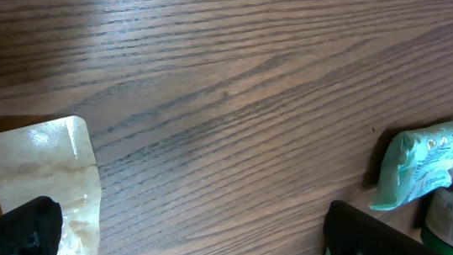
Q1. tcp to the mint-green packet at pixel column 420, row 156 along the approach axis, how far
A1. About 11.8 centimetres.

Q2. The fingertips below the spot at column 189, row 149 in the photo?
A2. Yes.

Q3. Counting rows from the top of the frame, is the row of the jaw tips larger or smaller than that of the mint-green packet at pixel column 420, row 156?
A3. The row number is larger for the jaw tips.

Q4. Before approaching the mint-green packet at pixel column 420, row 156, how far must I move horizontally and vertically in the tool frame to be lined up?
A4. It's 19.4 centimetres right and 5.8 centimetres down.

